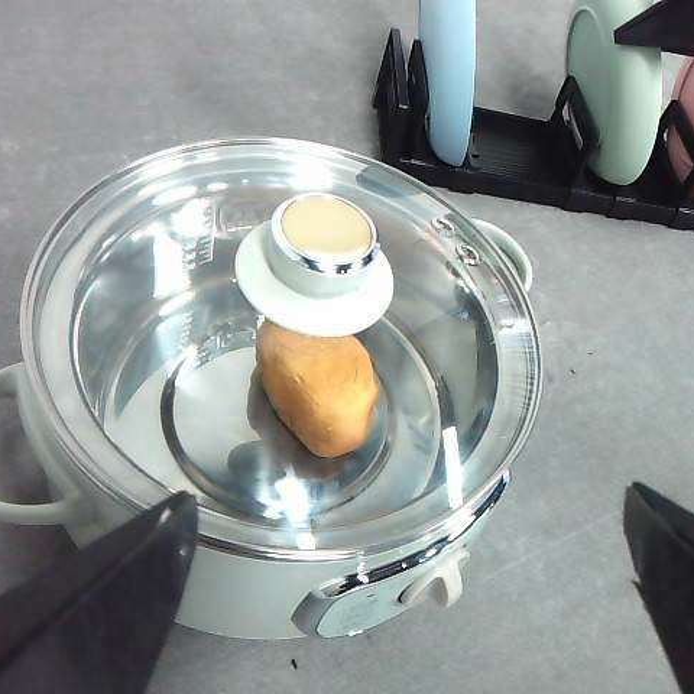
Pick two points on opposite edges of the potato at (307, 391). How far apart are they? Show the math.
Actual span ~ 6.5 cm
Edges: (262, 383), (375, 403)
Span in the image = sqrt((375 - 262)**2 + (403 - 383)**2) = 115 px
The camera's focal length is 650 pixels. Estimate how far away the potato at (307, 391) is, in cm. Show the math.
Depth = focal length * actual span / span in the image = 650 * 6.5 / 115 = 36.7 cm
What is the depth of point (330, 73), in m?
0.69
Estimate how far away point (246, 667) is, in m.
0.35
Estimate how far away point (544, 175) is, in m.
0.67
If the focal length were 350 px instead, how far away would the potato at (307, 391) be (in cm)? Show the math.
Depth = focal length * actual span / span in the image = 350 * 6.5 / 115 = 19.8 cm
